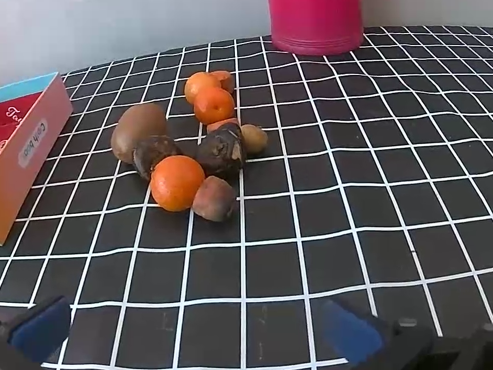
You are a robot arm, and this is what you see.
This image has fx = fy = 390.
Q1. how wide would u say the small brown fruit at (214, 202) is
Measure in mm. Digits only.
A1. 29

Q2. What depth would a depth sensor at the camera report for the small brown fruit at (214, 202)? Measure in mm. Digits only.
A2. 273

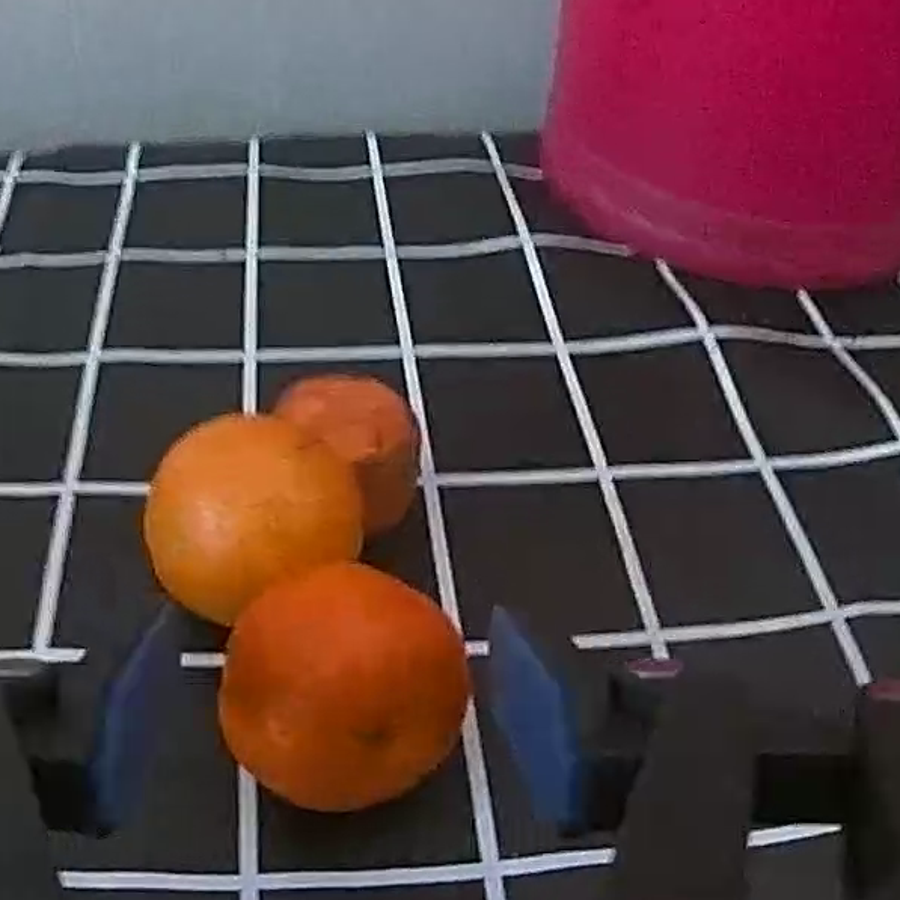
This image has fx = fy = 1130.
Q3. how wide would u say the orange at (348, 676) is
Measure in mm. Digits only.
A3. 37

Q4. What depth would a depth sensor at the camera report for the orange at (348, 676)? Measure in mm. Digits only.
A4. 161

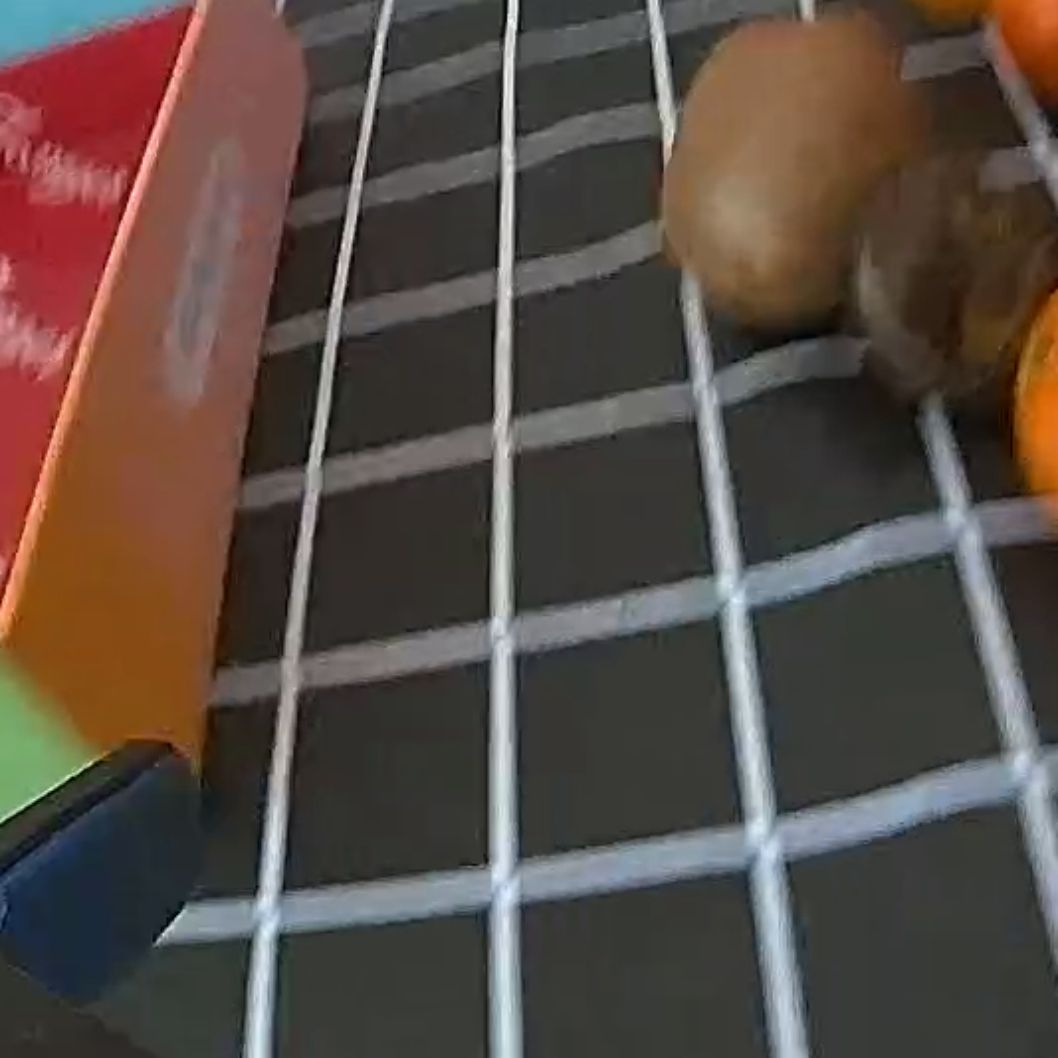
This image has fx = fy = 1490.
Q5. What depth would a depth sensor at the camera report for the kiwi at (797, 117)? Measure in mm. Digits only.
A5. 255

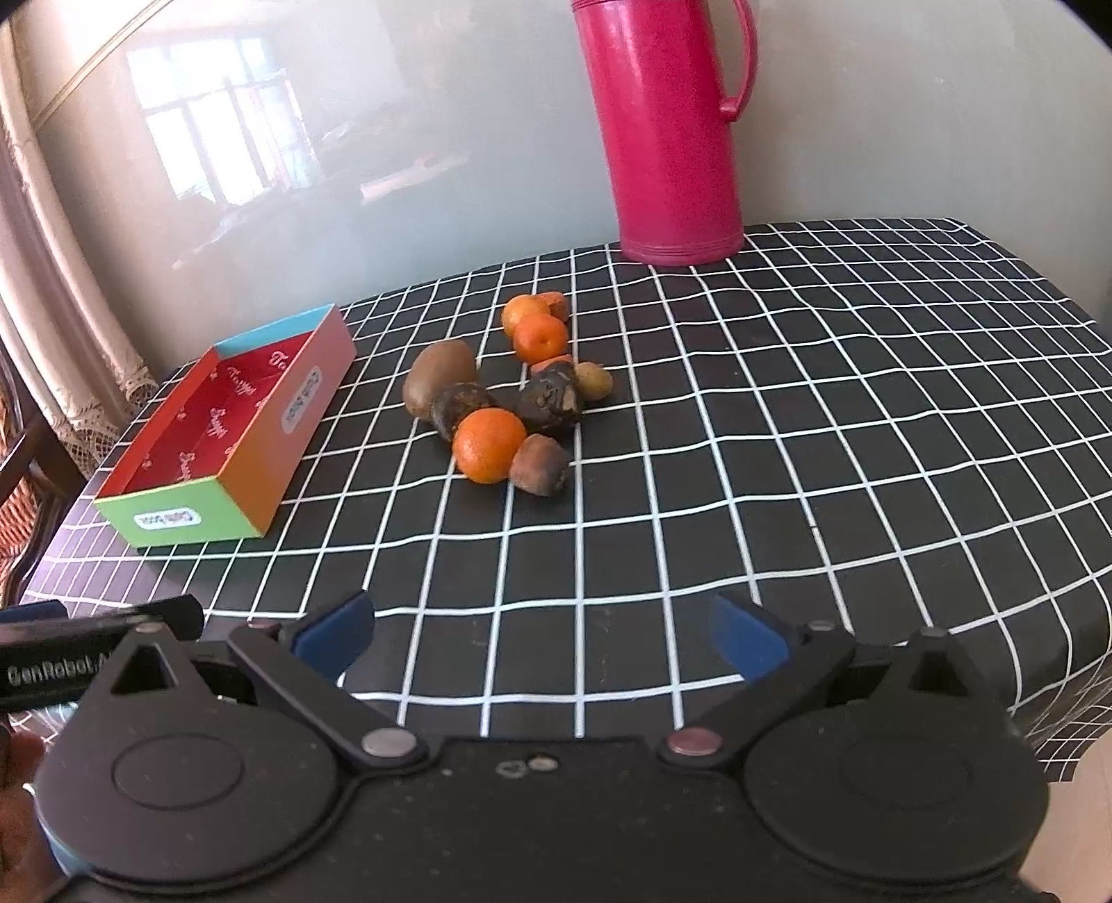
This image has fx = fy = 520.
Q6. What depth would a depth sensor at the camera report for the tall pink thermos jug at (666, 111)? Measure in mm. Digits only.
A6. 368

